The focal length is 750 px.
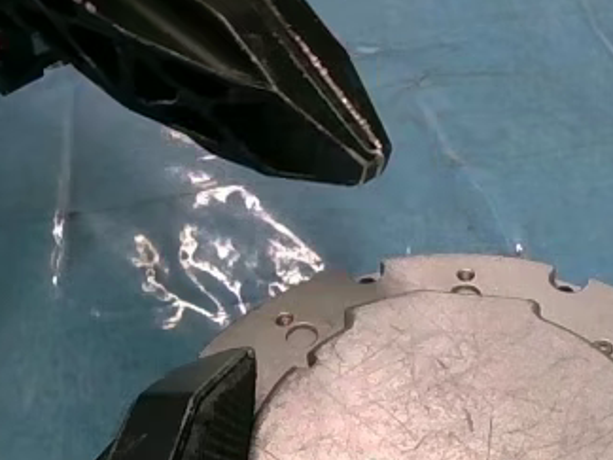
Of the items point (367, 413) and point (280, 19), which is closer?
point (367, 413)

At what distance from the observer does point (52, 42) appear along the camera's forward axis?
137 mm

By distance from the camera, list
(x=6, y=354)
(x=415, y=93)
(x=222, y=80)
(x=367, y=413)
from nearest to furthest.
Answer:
(x=367, y=413)
(x=222, y=80)
(x=6, y=354)
(x=415, y=93)

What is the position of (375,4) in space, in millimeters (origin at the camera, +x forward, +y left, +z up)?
(276, -25, 80)

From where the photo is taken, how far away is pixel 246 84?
4.34 inches

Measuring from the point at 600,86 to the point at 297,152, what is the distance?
0.16m

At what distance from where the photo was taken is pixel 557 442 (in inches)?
3.40

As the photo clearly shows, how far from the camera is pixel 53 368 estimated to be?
16.8 cm

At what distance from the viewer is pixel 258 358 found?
4.13 inches

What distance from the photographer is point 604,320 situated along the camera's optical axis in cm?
10.8

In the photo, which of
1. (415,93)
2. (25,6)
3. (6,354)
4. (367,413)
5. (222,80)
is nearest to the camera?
(367,413)

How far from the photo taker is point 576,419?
89 mm

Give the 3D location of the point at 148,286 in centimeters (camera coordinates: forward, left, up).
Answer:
(18.4, 3.8, -1.4)

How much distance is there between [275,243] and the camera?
19.3cm

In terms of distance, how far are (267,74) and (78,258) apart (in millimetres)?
101

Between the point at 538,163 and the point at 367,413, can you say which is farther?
the point at 538,163

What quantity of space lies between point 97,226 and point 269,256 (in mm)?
47

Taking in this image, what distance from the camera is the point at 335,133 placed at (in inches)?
4.29

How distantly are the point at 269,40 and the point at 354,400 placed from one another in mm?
54

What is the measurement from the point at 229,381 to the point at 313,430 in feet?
0.04

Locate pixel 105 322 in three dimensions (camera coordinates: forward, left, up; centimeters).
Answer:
(17.7, 4.7, -2.2)

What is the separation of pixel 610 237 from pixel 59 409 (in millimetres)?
139

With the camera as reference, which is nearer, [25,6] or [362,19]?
[25,6]
